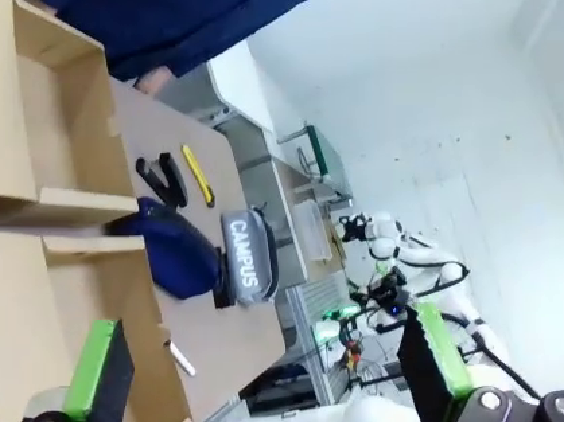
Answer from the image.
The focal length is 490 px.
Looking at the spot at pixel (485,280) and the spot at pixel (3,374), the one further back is the spot at pixel (485,280).
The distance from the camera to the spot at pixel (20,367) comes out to 32 cm.
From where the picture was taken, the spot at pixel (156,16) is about 76 cm away.
